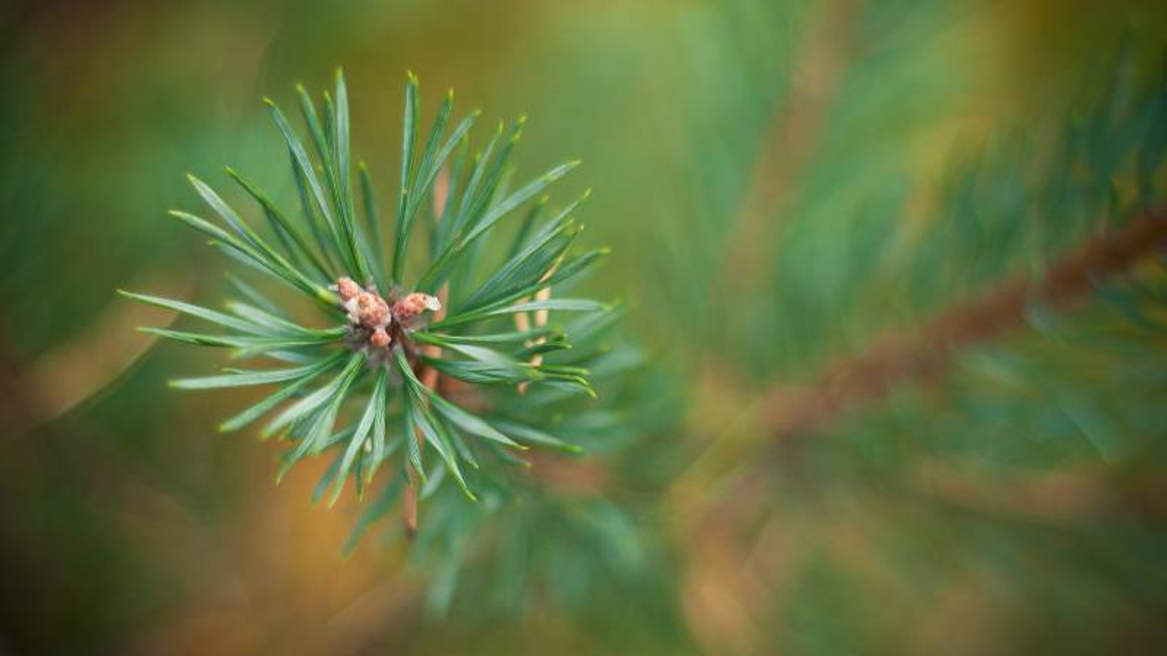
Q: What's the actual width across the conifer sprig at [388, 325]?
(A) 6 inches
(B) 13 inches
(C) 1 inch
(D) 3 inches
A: (D)
